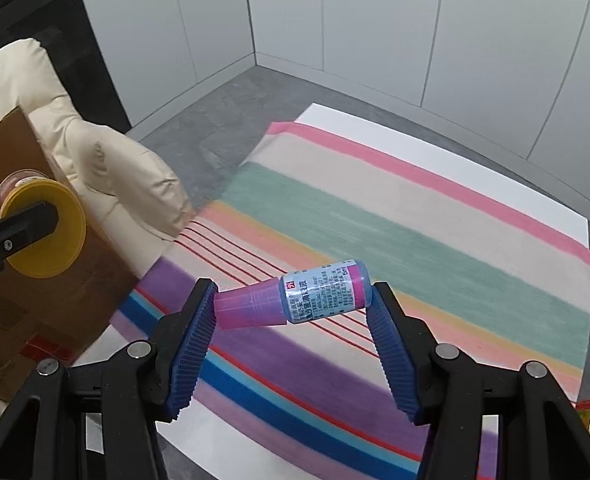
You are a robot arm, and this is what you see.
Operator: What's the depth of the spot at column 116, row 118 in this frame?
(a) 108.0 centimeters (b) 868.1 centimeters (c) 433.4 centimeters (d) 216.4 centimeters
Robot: a
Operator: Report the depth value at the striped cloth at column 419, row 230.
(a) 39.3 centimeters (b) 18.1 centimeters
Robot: a
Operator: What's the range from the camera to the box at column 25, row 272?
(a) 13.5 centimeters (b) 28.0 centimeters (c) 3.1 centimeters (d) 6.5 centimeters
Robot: a
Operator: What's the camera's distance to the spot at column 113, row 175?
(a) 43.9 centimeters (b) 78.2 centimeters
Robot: a
